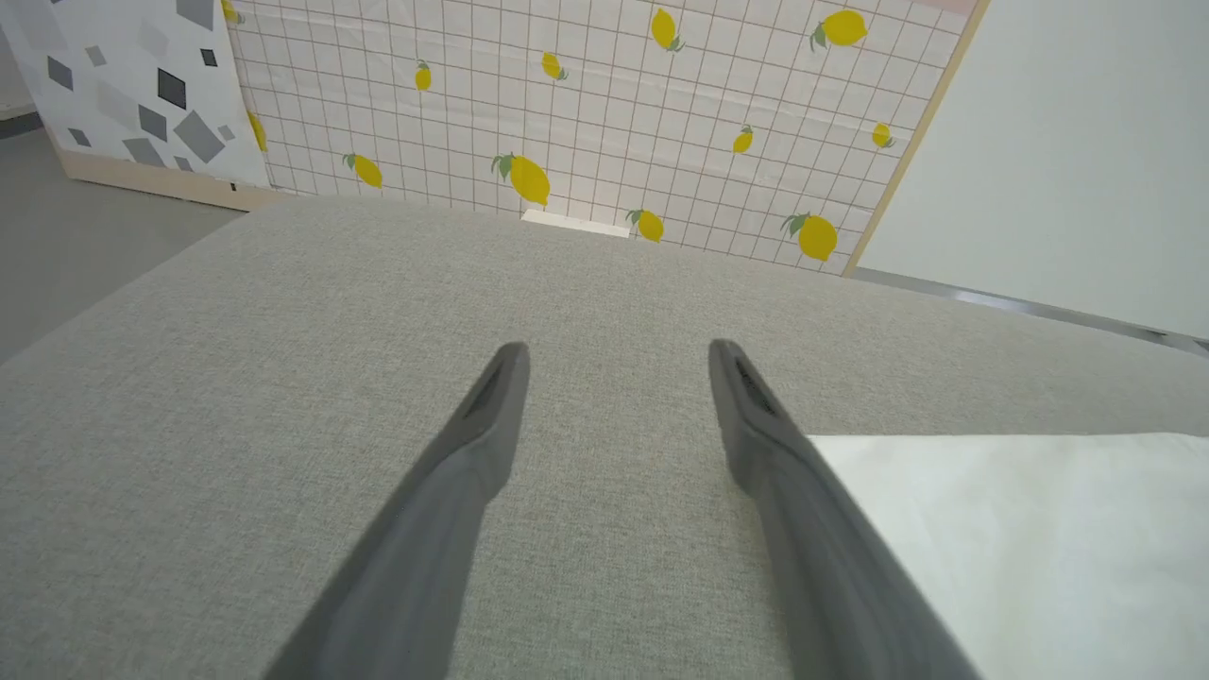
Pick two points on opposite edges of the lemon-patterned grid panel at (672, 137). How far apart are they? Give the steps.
True size ≈ 127.1 cm
Opposite edges: (266, 137), (918, 137)
Size in pixels = 918 - 266 = 652 px
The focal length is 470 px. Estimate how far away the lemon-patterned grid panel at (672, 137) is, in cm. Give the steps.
Depth = focal length × true size / size in pixels = 470 × 127.1 / 652 = 91.6 cm
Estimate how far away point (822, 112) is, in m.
0.811
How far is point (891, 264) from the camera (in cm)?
114.7
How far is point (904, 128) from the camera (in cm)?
80.8
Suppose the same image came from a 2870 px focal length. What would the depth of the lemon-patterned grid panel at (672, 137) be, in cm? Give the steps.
Depth = focal length × true size / size in pixels = 2870 × 127.1 / 652 = 559.5 cm
